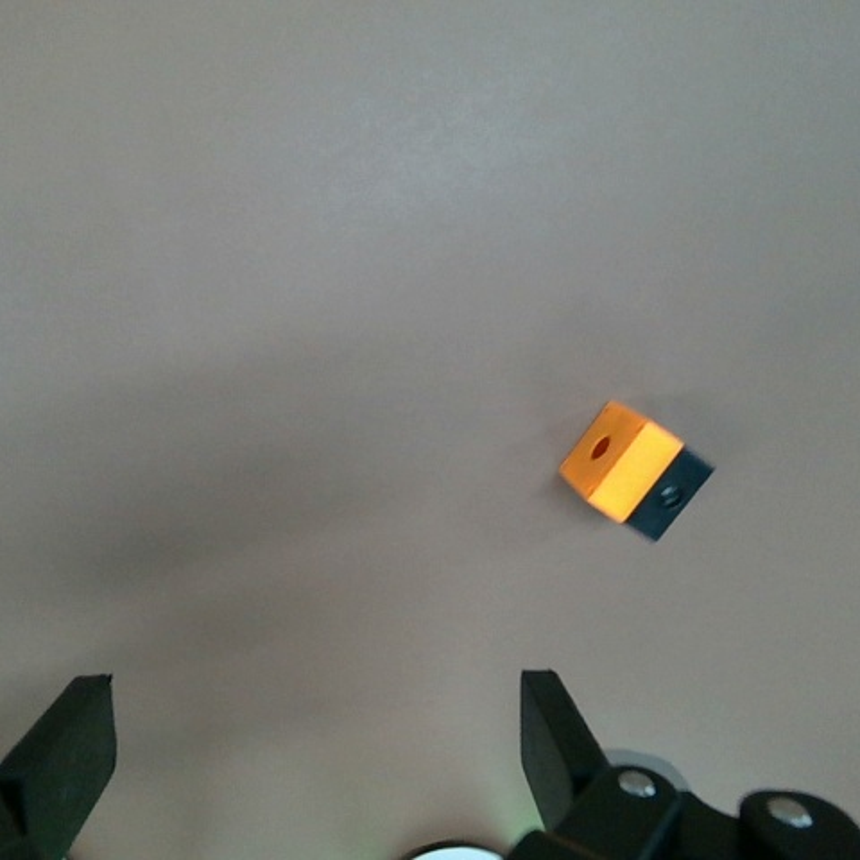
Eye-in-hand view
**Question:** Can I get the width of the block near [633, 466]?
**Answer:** roughly 92 millimetres

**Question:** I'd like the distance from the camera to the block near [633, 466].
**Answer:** roughly 500 millimetres

